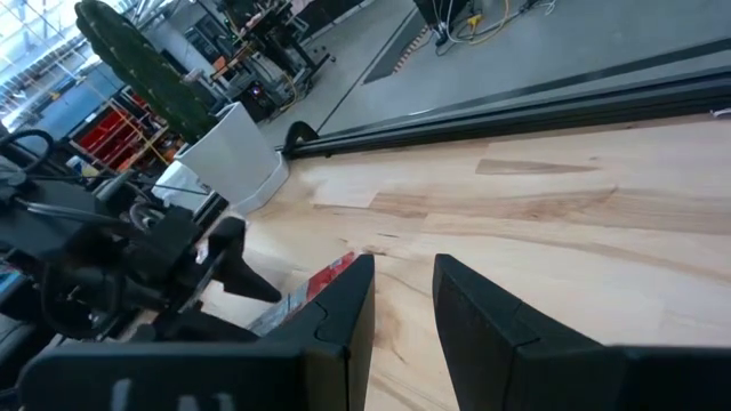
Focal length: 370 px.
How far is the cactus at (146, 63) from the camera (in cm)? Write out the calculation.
Real span ≈ 5.8 cm
Endpoints: (126, 82), (157, 53)
Span in pixels = sqrt((157 - 126)^2 + (82 - 53)^2) = 42 px
Depth = focal length * real span / span in pixels = 370 * 5.8 / 42 = 51.1 cm
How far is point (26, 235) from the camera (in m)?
0.285
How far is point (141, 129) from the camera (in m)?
4.480
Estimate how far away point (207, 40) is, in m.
4.470
